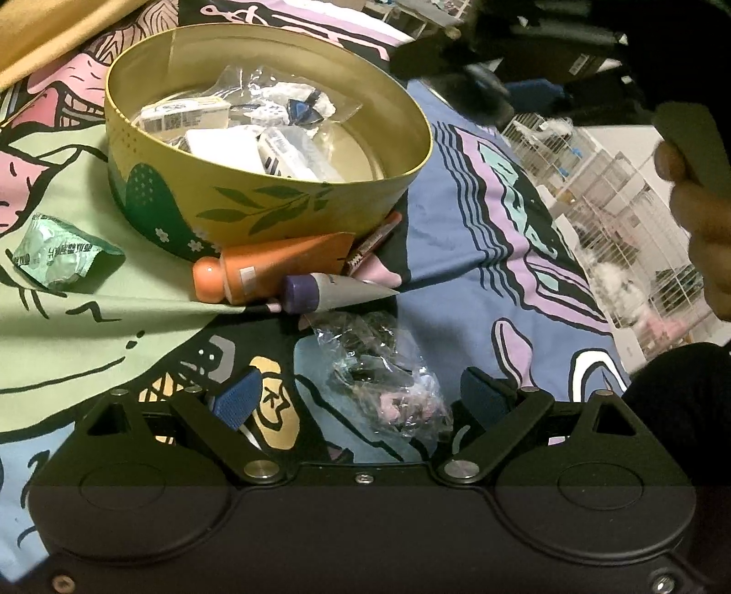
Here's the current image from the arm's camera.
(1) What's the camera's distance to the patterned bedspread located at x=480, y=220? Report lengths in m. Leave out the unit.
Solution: 0.361
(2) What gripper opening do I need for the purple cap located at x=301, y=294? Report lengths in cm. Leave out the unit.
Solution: 2.2
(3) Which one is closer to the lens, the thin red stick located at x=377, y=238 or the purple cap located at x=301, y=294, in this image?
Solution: purple cap
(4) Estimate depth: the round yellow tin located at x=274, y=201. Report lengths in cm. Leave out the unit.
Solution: 16.9
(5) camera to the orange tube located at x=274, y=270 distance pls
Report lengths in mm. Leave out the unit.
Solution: 187
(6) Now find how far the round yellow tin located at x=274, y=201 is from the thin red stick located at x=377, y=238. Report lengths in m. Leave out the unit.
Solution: 0.101
